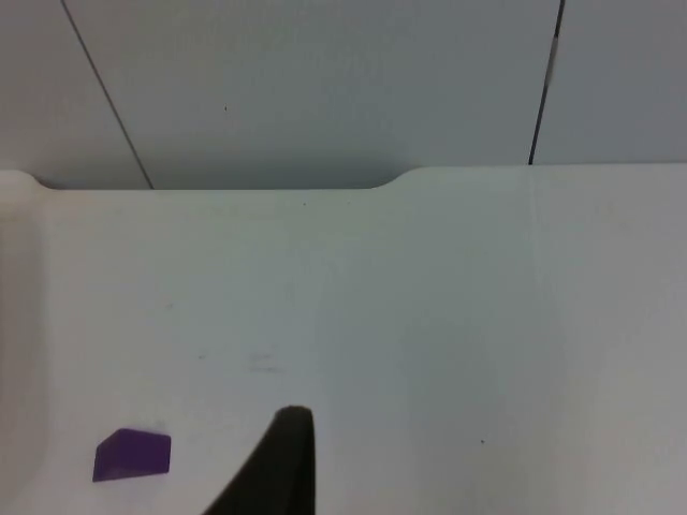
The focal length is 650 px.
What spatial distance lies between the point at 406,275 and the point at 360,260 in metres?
0.046

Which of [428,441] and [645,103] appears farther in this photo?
[645,103]

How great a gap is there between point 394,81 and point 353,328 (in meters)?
0.224

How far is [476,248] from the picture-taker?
1.978 ft

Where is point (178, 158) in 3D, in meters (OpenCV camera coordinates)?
(-0.172, -0.124, 0.689)

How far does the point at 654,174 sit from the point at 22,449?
2.013 ft

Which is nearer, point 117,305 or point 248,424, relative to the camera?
point 248,424

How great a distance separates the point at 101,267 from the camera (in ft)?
2.063

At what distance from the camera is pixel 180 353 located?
563 mm

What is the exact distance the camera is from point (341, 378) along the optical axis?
53.5 centimetres

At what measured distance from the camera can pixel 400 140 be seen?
0.644m

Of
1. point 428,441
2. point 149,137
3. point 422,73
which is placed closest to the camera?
point 428,441

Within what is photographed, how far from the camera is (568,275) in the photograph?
22.67 inches

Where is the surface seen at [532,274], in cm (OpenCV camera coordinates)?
(16.8, -0.2, 58.0)

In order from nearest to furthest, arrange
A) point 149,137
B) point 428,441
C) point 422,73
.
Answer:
point 428,441
point 422,73
point 149,137

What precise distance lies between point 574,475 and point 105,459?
0.344 meters

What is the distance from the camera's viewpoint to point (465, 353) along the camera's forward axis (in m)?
0.539

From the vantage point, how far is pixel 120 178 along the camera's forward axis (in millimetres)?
723

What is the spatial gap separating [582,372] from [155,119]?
456 millimetres

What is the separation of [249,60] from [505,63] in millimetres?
221

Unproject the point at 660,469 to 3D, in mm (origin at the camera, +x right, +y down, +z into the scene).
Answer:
(226, 138, 469)

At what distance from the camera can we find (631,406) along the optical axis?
49.9 centimetres

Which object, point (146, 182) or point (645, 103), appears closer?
point (645, 103)
